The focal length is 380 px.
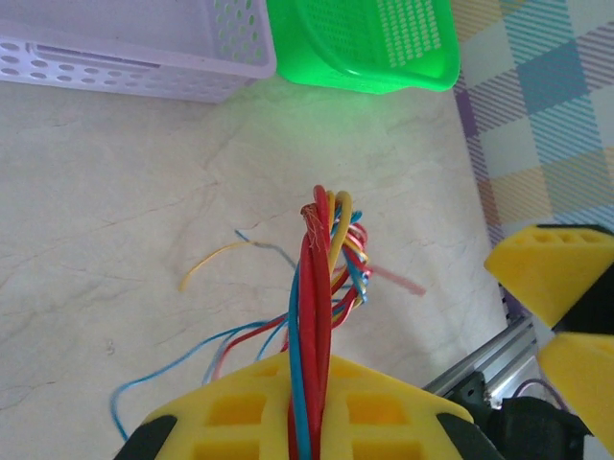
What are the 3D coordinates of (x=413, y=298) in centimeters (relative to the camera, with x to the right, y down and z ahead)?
(14.4, 8.7, 48.7)

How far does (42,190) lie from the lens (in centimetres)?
26.0

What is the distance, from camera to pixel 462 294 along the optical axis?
0.561m

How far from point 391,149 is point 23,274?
429mm

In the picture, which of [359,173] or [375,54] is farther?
[375,54]

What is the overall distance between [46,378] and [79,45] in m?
0.209

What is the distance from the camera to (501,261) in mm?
189

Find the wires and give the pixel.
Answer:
(319, 278)

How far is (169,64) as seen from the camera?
24.4 centimetres

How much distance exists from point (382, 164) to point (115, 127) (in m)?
0.321

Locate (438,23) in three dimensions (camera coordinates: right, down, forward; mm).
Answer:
(173, -262, 469)

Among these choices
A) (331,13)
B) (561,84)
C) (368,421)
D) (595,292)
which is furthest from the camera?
(561,84)

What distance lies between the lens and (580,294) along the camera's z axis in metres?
0.193

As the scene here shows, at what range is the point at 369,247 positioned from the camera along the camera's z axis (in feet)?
1.487

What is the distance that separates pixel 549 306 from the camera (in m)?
0.199

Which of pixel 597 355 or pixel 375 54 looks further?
pixel 375 54

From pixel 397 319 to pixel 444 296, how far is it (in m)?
0.110

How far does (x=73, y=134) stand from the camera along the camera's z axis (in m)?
0.277
